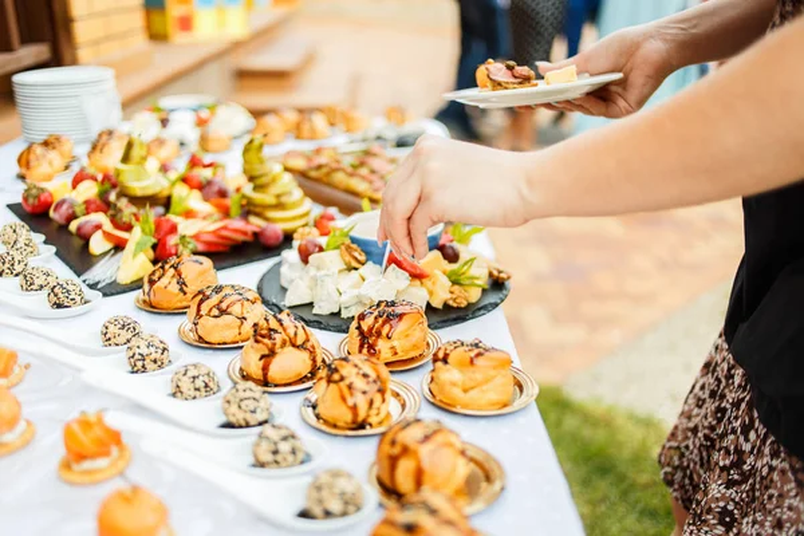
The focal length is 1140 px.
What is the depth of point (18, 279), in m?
1.16
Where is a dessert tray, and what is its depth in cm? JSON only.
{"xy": [341, 323], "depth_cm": 111.2}
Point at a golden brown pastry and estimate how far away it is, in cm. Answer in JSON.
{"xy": [422, 458], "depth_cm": 82.6}
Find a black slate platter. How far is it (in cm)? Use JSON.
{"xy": [86, 261], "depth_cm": 127.3}
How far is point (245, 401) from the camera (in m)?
0.91
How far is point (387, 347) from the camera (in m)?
1.01
